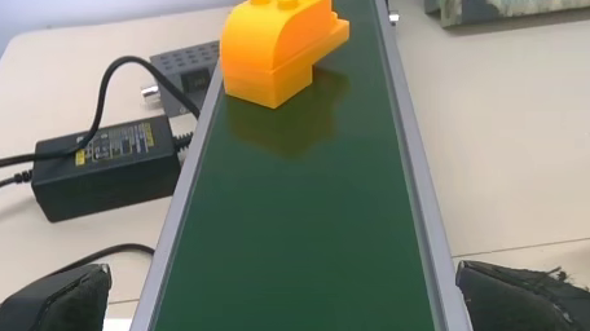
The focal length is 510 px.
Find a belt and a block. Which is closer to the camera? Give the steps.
Belt: at (308, 309), depth: about 14.8 cm
Block: at (282, 40), depth: about 22.2 cm
Depths: 14.8 < 22.2
Answer: belt
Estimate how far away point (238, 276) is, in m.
0.16
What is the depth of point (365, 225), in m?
0.17
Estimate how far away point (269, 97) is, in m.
0.23
